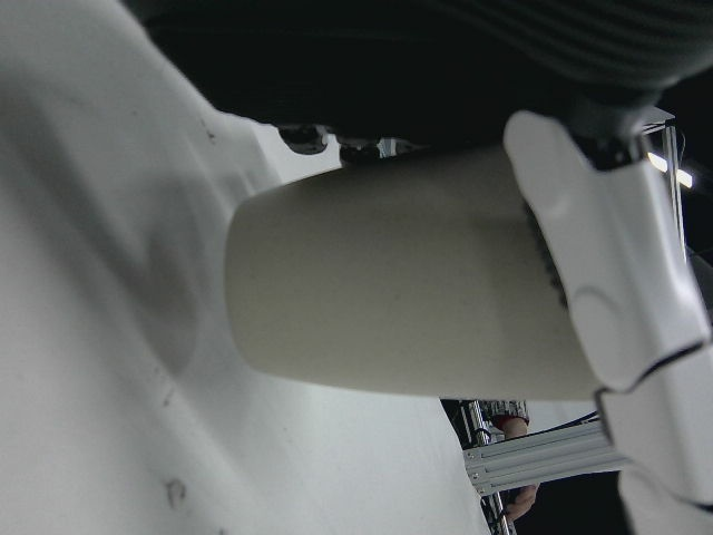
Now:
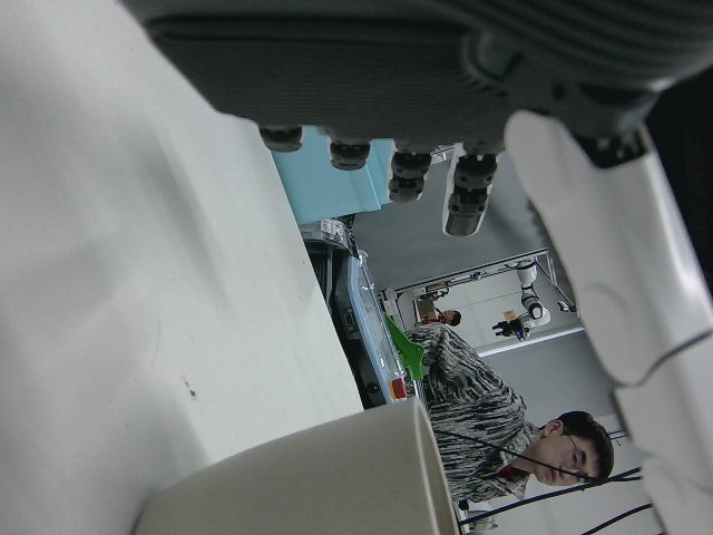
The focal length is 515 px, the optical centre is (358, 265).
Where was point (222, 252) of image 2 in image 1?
hidden
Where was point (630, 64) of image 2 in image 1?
on the gripper
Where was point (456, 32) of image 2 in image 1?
on the gripper
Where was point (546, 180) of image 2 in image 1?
on the gripper
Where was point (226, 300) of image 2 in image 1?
hidden
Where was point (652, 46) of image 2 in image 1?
on the gripper
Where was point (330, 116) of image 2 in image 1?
on the gripper
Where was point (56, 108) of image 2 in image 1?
out of view
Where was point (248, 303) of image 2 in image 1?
hidden
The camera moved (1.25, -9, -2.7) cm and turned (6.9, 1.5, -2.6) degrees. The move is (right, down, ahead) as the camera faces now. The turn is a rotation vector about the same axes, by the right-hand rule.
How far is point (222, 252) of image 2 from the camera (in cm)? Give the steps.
Match in image 1: hidden, so can't triangulate
Estimated depth ≈ 32.1 cm
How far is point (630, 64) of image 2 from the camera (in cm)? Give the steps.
Match in image 1: it moves with the camera, so can't triangulate
Estimated depth ≈ 5.9 cm
